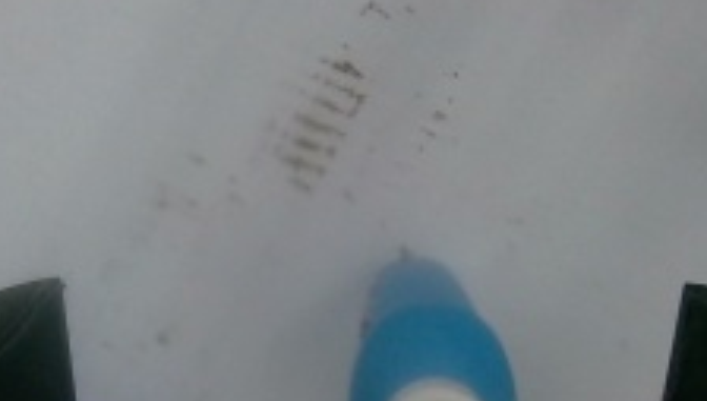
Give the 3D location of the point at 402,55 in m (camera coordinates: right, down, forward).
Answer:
(0.025, -0.076, 0.373)

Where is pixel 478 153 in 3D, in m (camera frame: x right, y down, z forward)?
(0.064, -0.024, 0.371)

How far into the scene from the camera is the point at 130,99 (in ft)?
1.246

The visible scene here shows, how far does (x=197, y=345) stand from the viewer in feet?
1.236

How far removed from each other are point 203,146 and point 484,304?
17.5 cm

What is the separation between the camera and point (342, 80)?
37.4 centimetres

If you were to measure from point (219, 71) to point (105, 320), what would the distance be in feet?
0.508

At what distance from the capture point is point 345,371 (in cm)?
37.3

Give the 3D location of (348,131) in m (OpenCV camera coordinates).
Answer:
(-0.004, -0.037, 0.374)

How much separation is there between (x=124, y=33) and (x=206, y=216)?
111mm

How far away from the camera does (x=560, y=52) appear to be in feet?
1.213

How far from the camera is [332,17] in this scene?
0.375 m

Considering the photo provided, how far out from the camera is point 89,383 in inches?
14.93

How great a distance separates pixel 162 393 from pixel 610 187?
0.268 metres

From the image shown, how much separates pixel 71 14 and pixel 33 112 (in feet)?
0.193

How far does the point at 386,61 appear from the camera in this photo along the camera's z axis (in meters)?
0.373

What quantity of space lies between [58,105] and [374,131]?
0.179 meters

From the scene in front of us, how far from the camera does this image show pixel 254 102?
14.82 inches
